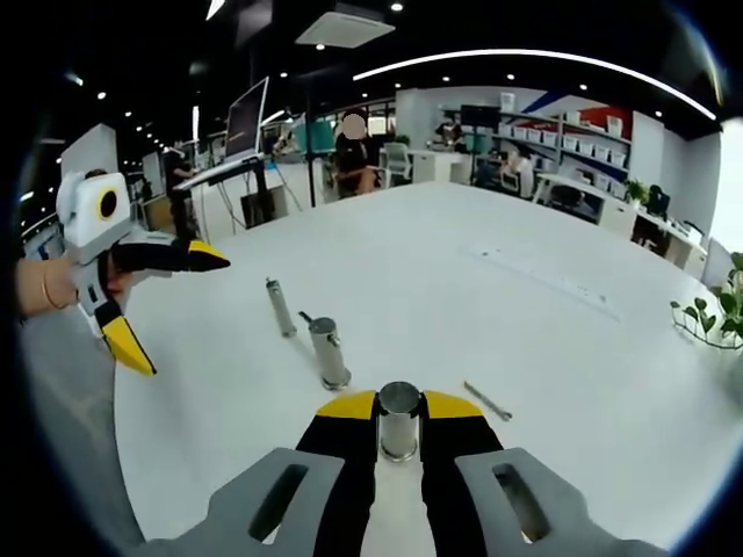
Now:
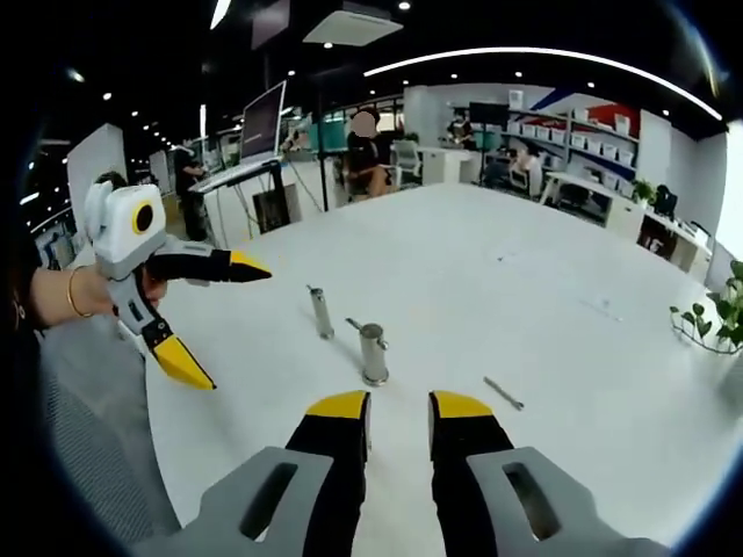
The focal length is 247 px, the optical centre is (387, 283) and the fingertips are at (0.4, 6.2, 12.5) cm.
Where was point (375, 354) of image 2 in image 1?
[331, 353]
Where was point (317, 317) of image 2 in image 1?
[276, 312]
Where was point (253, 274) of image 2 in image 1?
[212, 262]
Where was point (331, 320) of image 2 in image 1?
[291, 317]
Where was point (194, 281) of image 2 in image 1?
[158, 272]
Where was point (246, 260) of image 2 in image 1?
[205, 248]
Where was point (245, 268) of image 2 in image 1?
[204, 256]
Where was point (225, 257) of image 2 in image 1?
[185, 245]
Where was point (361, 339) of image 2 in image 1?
[312, 334]
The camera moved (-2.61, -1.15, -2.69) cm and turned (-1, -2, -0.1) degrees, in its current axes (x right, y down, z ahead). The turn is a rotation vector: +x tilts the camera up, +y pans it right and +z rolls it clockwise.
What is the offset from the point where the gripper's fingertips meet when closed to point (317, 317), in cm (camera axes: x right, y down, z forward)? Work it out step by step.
Same point in image 1: (276, 312)
Lens distortion: too large to triangulate
Depth by eye ≈ 25.7 cm
Right of the camera ≈ -7.5 cm
Down from the camera ≈ 3.7 cm
From the fingertips = (right, down, depth) - fingertips = (-7.5, 3.7, 25.7) - (0.4, 6.2, 12.5) = (-7.9, -2.5, 13.2) cm
Is that point where the fingertips would close? no
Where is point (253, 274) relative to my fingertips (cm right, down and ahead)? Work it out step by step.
Same point in image 1: (212, 262)
Lens distortion: too large to triangulate
Depth by eye ≈ 22.2 cm
Right of the camera ≈ -13.4 cm
Down from the camera ≈ -0.9 cm
From the fingertips = (right, down, depth) - fingertips = (-13.4, -0.9, 22.2) - (0.4, 6.2, 12.5) = (-13.8, -7.1, 9.7) cm
Is that point where the fingertips would close? no
